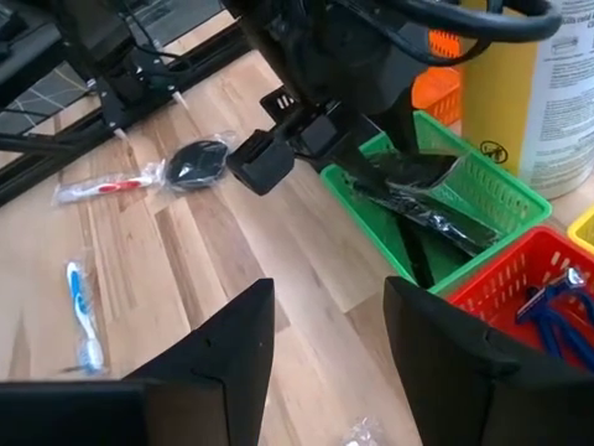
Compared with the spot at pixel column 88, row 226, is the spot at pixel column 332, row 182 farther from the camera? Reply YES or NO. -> NO.
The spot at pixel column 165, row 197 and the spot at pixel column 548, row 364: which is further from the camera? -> The spot at pixel column 165, row 197.
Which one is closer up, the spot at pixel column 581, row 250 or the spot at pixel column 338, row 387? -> The spot at pixel column 581, row 250.
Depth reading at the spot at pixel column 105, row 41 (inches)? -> 20.9 inches.
